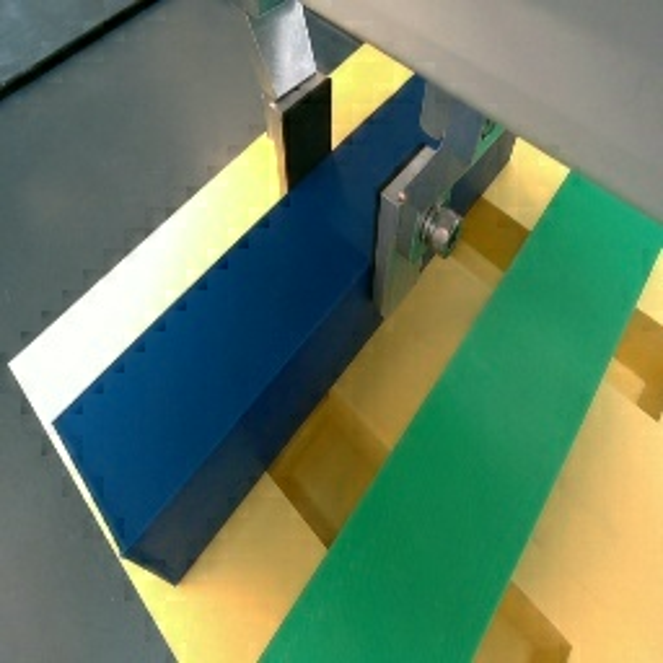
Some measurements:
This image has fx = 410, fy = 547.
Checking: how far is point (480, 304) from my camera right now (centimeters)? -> 16.4 centimeters.
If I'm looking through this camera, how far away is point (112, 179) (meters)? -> 0.275 meters.
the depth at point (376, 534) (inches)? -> 4.1 inches.
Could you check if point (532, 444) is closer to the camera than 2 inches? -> No.
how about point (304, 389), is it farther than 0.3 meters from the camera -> No.
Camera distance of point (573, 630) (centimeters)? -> 11.8 centimeters.
